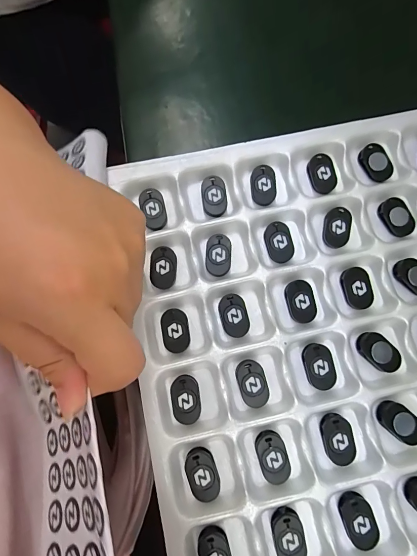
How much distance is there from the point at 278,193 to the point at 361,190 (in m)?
0.058

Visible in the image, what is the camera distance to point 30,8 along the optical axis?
1.683 feet

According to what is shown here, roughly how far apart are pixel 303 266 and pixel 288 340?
0.052 m

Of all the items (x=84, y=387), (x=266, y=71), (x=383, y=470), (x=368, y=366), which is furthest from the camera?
(x=266, y=71)

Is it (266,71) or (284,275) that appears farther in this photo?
(266,71)

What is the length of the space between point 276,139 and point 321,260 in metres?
0.096

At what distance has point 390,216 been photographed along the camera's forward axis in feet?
0.783

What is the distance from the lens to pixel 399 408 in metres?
0.207

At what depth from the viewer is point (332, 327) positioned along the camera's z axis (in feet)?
0.712

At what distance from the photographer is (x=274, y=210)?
0.239m

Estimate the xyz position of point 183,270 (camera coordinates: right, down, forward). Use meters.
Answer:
(-0.017, -0.006, 0.238)

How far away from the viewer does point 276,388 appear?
218mm

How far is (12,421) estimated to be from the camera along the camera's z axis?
194mm

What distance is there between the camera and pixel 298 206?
23.8 centimetres

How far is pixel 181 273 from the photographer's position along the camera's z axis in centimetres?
23.7

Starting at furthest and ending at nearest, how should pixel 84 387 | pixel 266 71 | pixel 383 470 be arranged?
pixel 266 71 → pixel 383 470 → pixel 84 387

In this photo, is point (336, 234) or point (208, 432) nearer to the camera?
point (208, 432)

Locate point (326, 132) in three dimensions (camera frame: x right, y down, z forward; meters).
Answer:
(0.087, -0.107, 0.246)

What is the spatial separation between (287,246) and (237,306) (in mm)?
56

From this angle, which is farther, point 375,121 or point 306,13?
point 306,13

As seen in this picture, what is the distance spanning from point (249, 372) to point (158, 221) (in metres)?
0.120

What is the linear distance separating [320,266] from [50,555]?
216 mm

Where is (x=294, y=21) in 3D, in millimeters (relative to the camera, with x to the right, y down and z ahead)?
(126, -378, 492)
